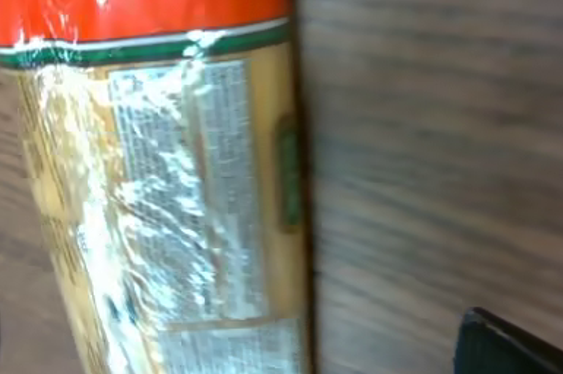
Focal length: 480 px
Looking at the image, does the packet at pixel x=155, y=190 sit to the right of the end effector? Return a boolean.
False
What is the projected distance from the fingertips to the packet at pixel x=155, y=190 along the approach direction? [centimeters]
3.8
